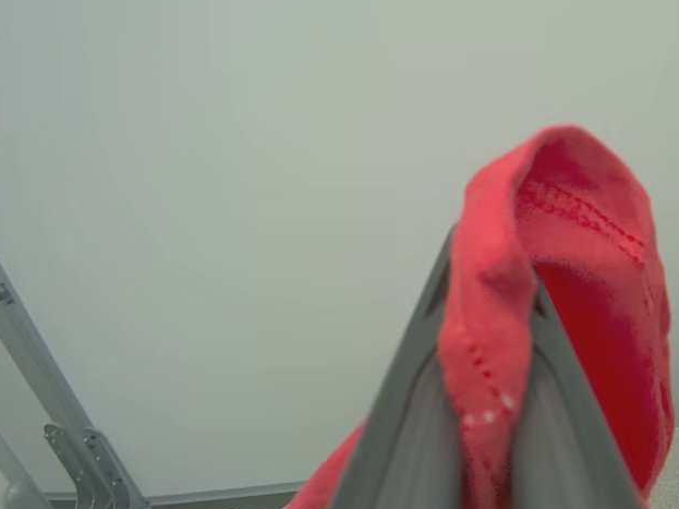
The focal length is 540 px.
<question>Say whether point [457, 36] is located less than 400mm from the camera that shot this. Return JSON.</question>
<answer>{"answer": false}</answer>
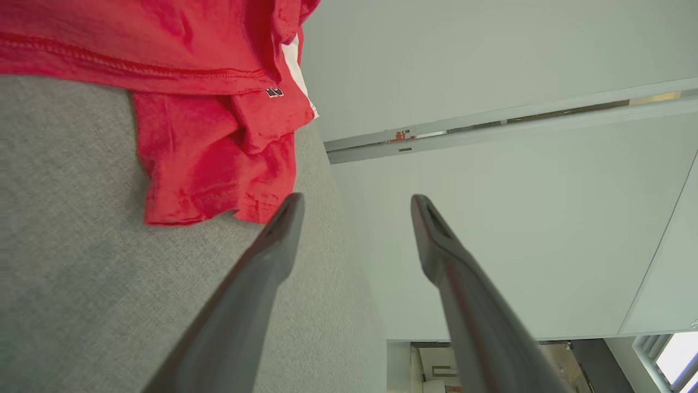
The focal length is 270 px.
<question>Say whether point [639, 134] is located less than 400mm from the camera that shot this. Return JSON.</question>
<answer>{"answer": false}</answer>
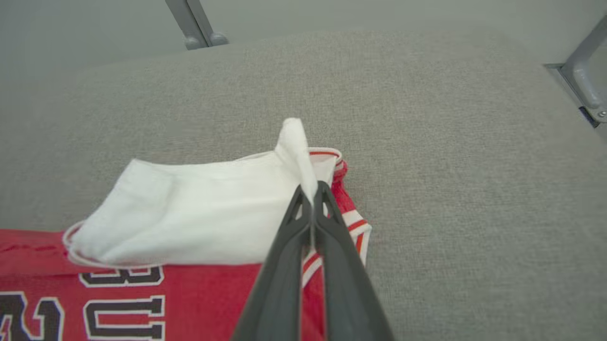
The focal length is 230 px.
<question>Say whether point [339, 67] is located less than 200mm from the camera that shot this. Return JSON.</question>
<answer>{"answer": false}</answer>
